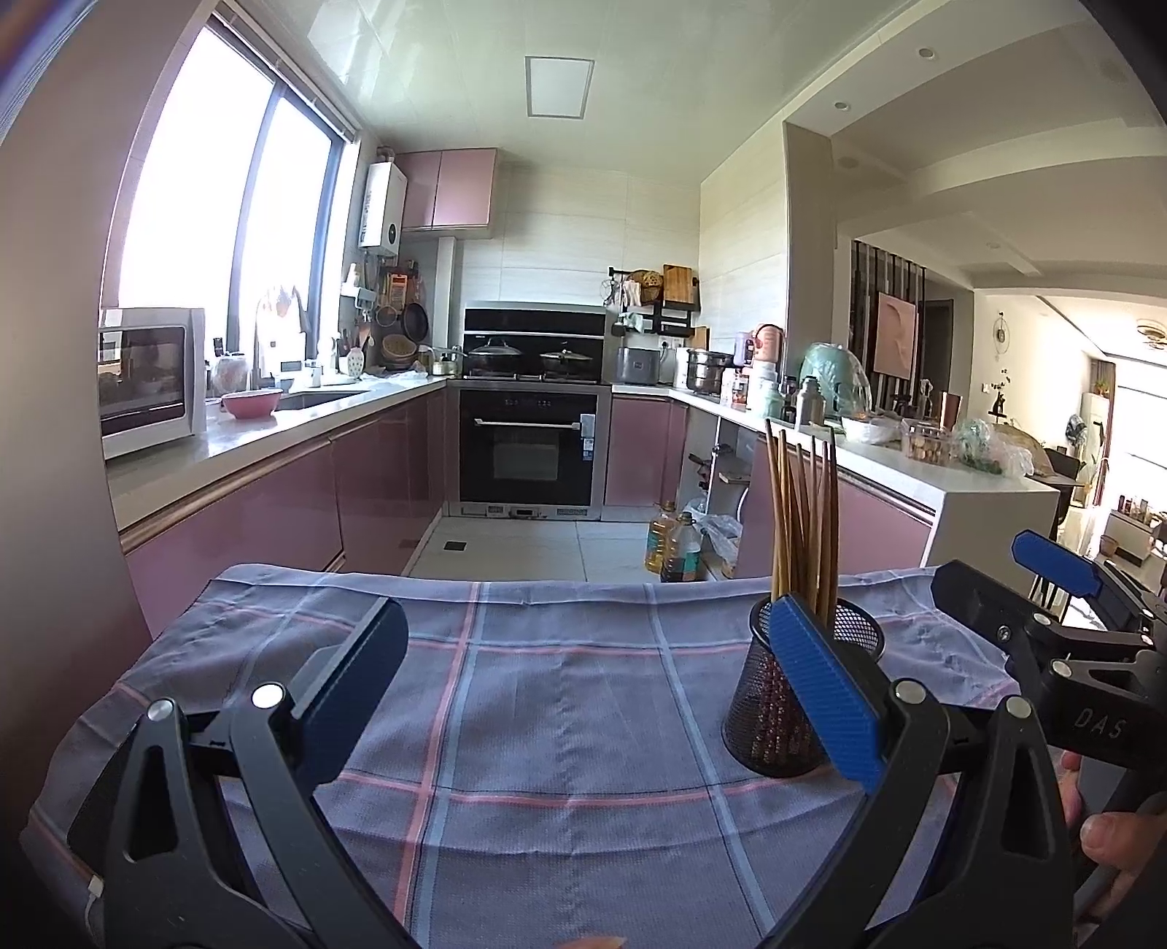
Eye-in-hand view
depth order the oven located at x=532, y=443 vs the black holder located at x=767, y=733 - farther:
oven
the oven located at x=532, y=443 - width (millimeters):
830
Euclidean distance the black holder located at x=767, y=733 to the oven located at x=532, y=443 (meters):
2.303
